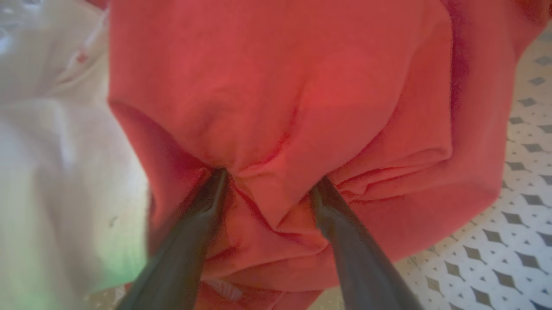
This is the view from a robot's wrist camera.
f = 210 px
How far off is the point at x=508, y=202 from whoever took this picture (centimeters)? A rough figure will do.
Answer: 19 centimeters
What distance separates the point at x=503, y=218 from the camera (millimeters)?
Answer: 195 millimeters
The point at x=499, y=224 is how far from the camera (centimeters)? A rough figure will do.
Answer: 20 centimeters
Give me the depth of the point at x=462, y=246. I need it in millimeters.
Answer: 205 millimeters
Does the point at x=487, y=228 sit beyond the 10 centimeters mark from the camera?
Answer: yes
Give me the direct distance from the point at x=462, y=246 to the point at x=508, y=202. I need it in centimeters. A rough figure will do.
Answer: 6 centimeters
